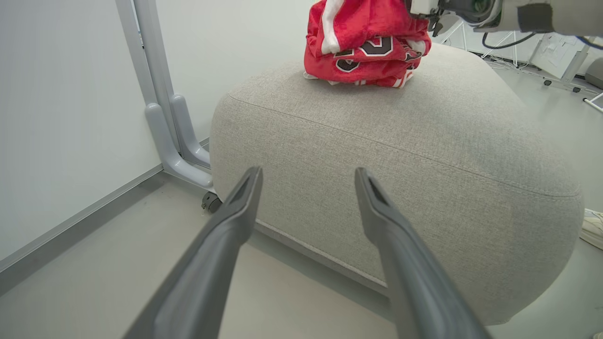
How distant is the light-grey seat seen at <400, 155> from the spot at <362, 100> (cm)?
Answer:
9.9 cm
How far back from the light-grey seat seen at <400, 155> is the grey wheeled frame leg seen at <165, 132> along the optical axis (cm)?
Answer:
26.8 cm
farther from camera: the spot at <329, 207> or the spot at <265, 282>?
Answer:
The spot at <265, 282>
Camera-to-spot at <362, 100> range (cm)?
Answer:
32.1 cm
